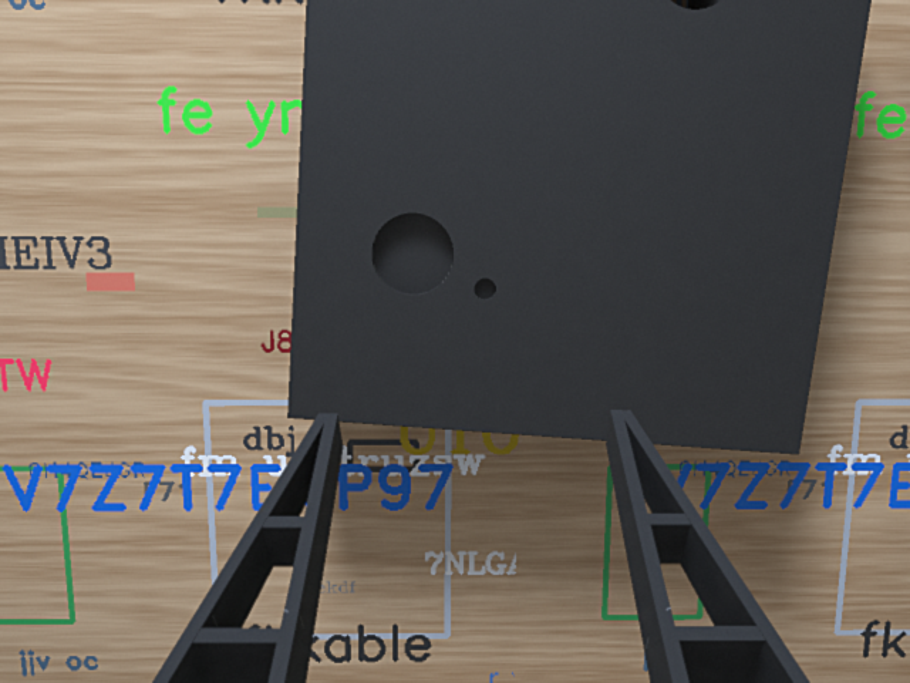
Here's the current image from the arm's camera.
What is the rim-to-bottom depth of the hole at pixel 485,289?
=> 0.4 cm
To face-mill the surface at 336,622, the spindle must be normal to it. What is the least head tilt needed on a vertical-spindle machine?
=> 0 deg
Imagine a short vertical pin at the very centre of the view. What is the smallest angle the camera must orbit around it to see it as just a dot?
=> 10 deg
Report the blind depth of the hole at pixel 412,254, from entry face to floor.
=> 0.7 cm
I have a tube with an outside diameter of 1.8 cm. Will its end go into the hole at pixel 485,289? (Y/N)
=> N
